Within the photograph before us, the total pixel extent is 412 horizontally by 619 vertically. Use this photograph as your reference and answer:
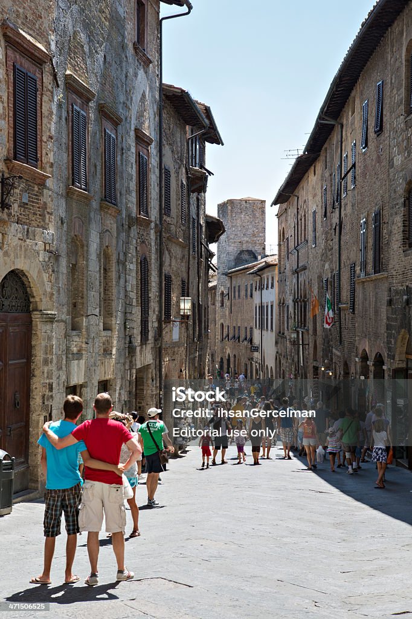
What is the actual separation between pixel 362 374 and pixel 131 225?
7.91 metres

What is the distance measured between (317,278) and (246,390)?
11.9 m

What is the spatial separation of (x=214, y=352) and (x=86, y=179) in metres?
63.6

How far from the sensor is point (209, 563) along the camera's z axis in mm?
6848

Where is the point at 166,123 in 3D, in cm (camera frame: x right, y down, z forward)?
(-119, -561, 2327)

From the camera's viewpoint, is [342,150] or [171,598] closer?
[171,598]

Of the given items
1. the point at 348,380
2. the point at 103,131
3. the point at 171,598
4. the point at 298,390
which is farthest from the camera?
the point at 298,390

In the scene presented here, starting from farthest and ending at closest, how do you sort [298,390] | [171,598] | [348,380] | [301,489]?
1. [298,390]
2. [348,380]
3. [301,489]
4. [171,598]

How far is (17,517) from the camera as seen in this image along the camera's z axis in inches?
380

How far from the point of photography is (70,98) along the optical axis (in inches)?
530

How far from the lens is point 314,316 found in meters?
33.9

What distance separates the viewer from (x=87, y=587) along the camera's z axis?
6.04 m

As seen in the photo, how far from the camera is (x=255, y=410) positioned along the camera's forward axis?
18719mm

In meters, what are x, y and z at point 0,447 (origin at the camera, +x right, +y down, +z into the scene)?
(-2.88, 1.93, 10.80)

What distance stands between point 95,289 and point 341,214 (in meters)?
12.8

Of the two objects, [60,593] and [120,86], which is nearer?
[60,593]

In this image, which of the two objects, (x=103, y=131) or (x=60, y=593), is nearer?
(x=60, y=593)

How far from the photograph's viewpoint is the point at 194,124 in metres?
26.9

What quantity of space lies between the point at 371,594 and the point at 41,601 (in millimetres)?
2606

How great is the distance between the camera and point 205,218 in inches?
1373

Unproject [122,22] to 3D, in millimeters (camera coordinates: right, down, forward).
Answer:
(-1885, -6505, 17484)

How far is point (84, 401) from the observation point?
14.6m

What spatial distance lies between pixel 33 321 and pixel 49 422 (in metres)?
5.89
